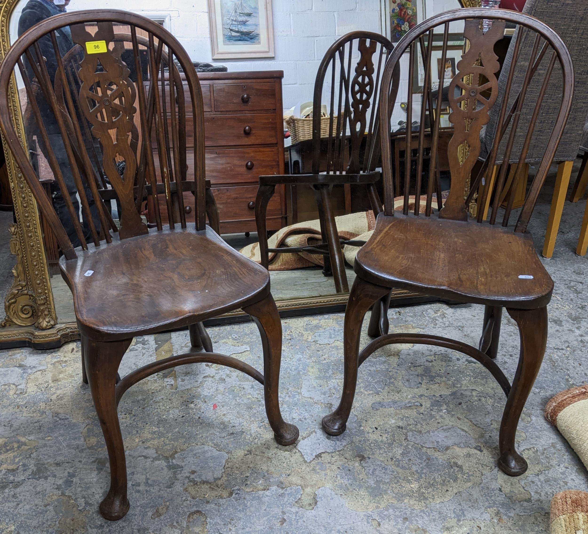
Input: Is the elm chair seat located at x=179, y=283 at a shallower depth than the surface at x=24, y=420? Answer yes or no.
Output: Yes.
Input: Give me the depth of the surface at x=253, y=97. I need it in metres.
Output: Estimated at 2.05 metres.
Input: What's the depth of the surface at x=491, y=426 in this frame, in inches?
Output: Depth: 63 inches.
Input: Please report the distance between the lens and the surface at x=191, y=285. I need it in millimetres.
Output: It's about 1379 millimetres away.
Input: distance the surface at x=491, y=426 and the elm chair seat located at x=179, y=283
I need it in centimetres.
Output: Just about 81 centimetres.
